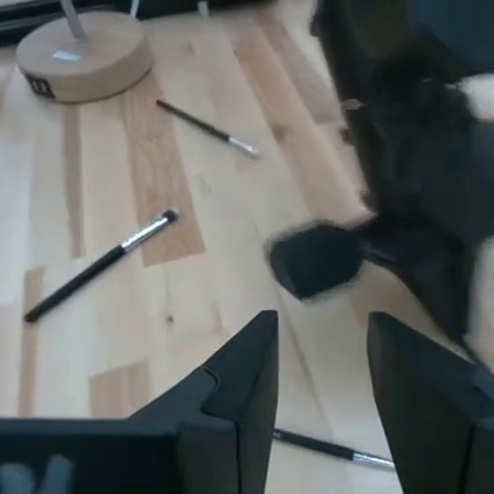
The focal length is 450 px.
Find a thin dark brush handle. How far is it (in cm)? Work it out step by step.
Location: (117, 253)
Edges: (25, 320), (122, 249)
Span in pixels = sqrt((122 - 25)^2 + (320 - 249)^2) = 120 px
Real span ≈ 8.1 cm
Depth = focal length * real span / span in pixels = 450 * 8.1 / 120 = 30.4 cm
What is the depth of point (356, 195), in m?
0.367
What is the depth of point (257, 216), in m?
0.358
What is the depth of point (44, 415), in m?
0.266
